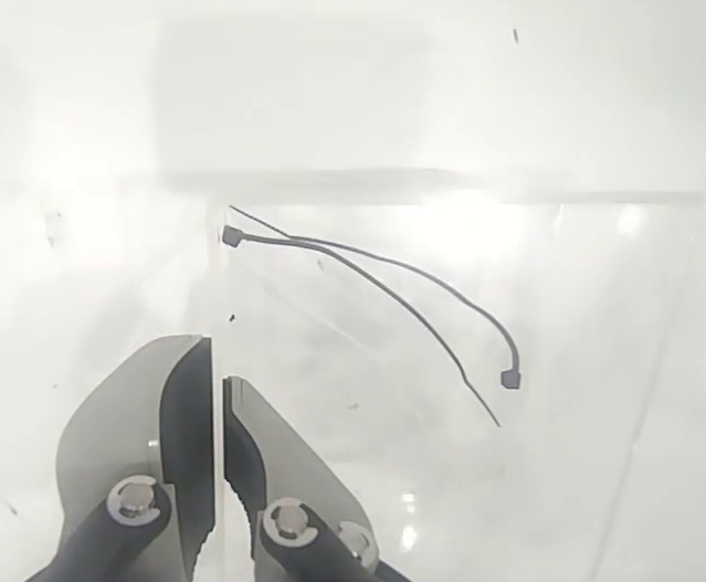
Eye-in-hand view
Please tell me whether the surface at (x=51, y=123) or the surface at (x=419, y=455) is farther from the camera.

the surface at (x=419, y=455)

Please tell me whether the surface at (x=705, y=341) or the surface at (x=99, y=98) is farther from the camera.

the surface at (x=705, y=341)

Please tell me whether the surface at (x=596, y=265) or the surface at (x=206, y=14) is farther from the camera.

the surface at (x=596, y=265)

